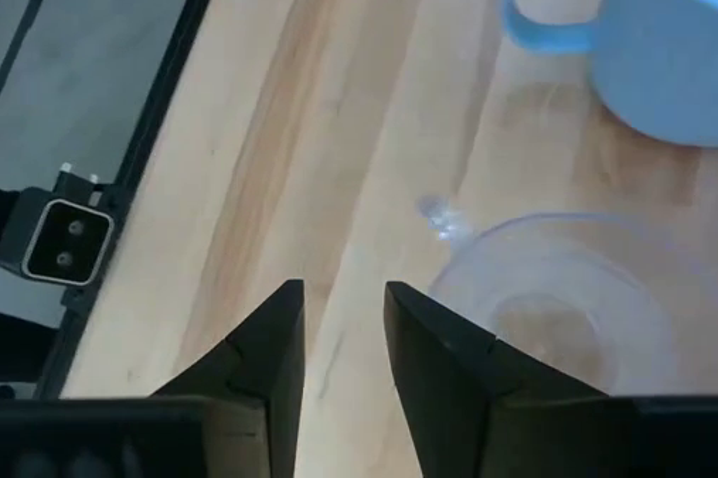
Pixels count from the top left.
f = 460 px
[request] Looking at the photo, should the gripper move up or down to decrease its distance from the handle at (545, 38)? Format: JSON
[reply] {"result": "up"}
[request] Is the gripper's fingertip position past the light blue mug at (674, 38) after moving 20 mm forward? Format: JSON
[reply] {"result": false}
[request] which direction does the light blue mug at (674, 38) have to move sideways to be centered in the pic? Format: JSON
[reply] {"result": "left"}
[request] The handle at (545, 38) is fixed. To meet it, should the light blue mug at (674, 38) go farther from the camera or closer to the camera? Reply with one of those two words. Format: JSON
[reply] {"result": "farther"}
[request] Which way — left or right — should the gripper slide to line up with the handle at (545, 38)? Format: JSON
[reply] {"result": "right"}
